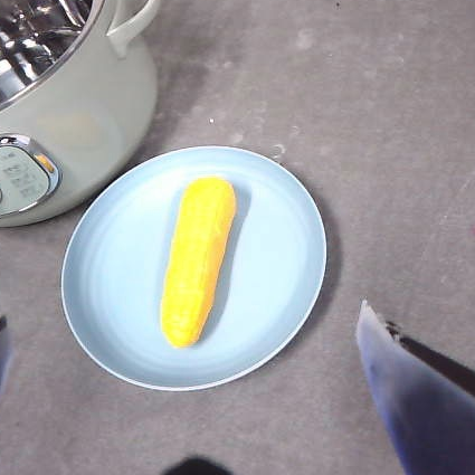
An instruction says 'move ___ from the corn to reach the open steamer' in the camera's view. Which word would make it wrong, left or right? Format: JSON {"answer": "right"}
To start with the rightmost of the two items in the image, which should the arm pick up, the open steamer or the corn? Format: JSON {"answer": "the corn"}
